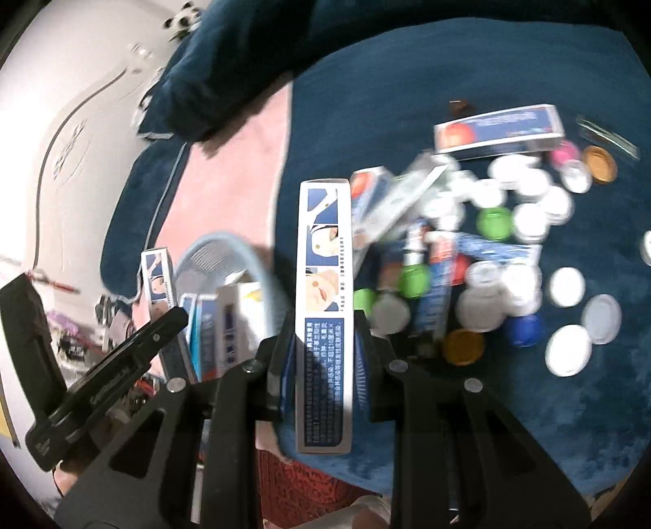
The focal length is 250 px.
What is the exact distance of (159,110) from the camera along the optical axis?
360 millimetres

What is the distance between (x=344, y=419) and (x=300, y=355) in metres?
0.035

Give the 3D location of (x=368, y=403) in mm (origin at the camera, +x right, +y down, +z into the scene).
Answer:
(14, 44, 67)

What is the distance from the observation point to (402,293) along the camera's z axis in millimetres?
208

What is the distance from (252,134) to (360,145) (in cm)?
29.0

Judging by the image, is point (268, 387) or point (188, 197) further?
point (188, 197)

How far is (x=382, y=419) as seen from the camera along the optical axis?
0.212 ft

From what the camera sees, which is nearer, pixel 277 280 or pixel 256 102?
pixel 277 280

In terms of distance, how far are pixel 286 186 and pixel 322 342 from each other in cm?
30.0

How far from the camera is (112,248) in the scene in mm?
621

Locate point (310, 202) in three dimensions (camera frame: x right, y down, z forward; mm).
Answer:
(-6, -27, 114)

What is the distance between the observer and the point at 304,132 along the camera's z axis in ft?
1.226

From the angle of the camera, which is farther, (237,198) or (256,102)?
(256,102)

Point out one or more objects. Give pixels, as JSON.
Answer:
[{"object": "blue blanket", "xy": [447, 61]}]

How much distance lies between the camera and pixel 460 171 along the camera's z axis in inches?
7.87

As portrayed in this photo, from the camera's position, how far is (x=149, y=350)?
0.136 m

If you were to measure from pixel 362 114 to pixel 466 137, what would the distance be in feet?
0.573

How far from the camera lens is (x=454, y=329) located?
177 mm
